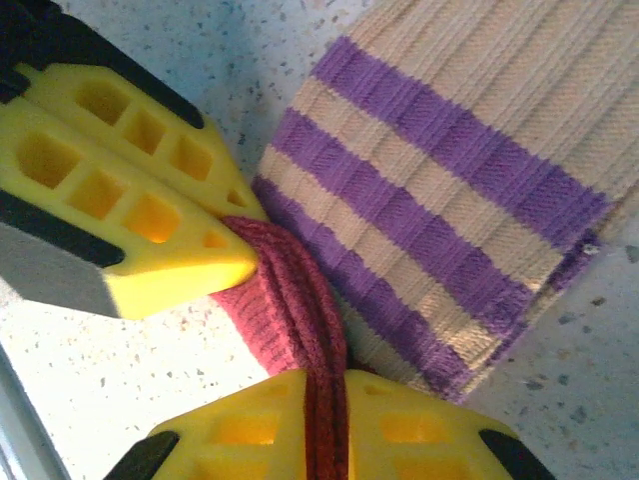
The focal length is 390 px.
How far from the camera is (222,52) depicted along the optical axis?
13.3 centimetres

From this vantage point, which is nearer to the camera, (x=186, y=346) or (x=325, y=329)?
(x=325, y=329)

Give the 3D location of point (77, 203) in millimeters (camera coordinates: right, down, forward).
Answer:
(-51, -8, 80)

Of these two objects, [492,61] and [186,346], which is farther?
[186,346]

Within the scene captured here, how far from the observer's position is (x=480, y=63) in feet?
0.296

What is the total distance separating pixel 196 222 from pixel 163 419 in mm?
105

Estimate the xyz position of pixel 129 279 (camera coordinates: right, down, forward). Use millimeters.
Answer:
(-41, 7, 82)

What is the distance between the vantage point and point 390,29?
100mm

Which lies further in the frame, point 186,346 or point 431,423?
point 186,346

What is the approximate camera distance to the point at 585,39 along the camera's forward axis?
0.264ft

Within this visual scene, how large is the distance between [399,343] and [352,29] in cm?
8.3

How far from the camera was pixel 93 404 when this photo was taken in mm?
183

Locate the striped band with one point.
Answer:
[449,190]

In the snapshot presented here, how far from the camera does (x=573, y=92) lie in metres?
0.082

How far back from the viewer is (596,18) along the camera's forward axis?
0.260ft

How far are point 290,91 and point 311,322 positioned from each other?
71 mm

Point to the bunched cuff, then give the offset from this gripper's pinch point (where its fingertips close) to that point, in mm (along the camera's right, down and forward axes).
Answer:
(285, 310), offset (-10, -19, 1)

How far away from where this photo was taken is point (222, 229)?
0.097 metres

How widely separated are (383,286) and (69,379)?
0.598ft
